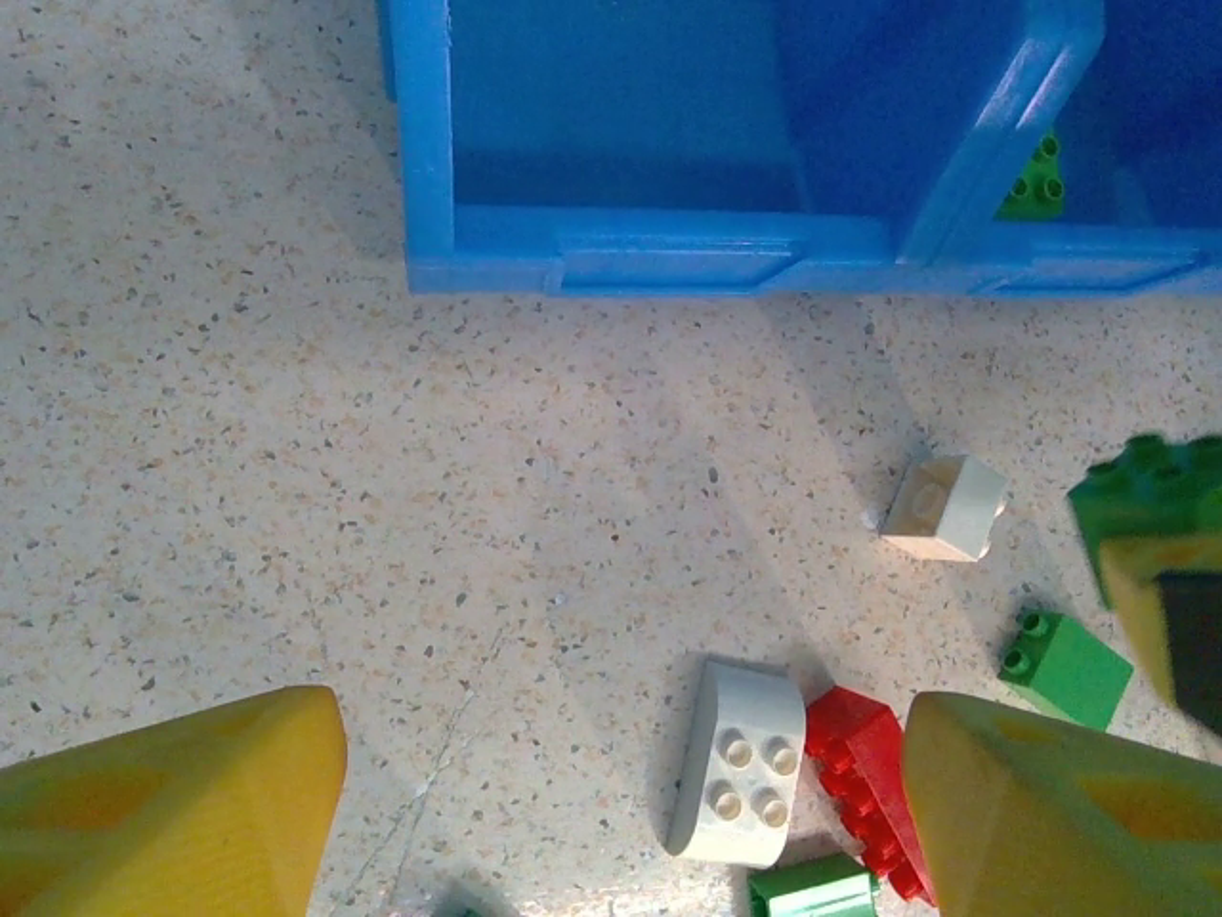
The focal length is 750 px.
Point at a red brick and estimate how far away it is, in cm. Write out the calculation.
Location: (869, 765)
Endpoints: (843, 688), (880, 878)
Size in pixels = √((880 − 843)² + (878 − 688)²) = 194 px
True size ≈ 6.3 cm
Distance = focal length × true size / size in pixels = 750 × 6.3 / 194 = 24.4 cm
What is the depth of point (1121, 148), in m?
0.308
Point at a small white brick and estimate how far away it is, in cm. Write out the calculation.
Location: (946, 509)
Endpoints: (900, 487), (991, 528)
Size in pixels = √((991 − 900)² + (528 − 487)²) = 100 px
True size ≈ 3.4 cm
Distance = focal length × true size / size in pixels = 750 × 3.4 / 100 = 25.5 cm
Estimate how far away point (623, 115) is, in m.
0.262
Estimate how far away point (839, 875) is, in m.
0.246
